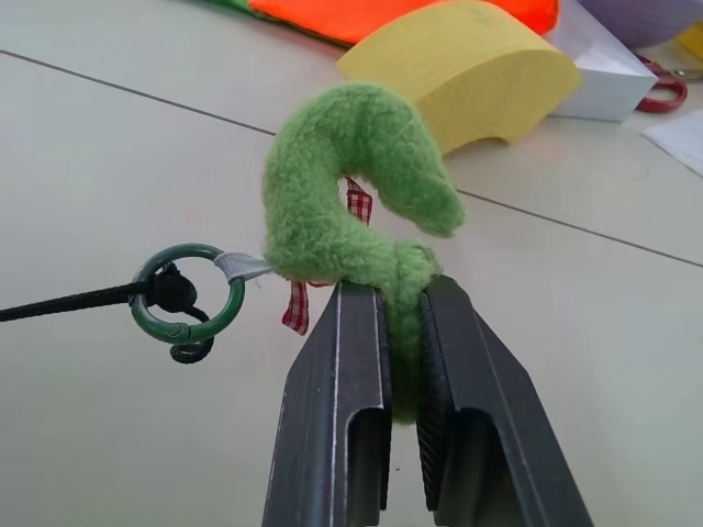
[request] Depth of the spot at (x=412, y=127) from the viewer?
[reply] 97 millimeters
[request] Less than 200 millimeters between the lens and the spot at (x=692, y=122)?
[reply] no
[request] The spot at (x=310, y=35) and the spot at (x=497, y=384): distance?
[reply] 310 millimeters
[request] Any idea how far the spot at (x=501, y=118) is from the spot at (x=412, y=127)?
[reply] 182 millimeters
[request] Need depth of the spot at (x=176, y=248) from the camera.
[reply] 110 millimeters
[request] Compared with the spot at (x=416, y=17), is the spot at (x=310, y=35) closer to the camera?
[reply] no
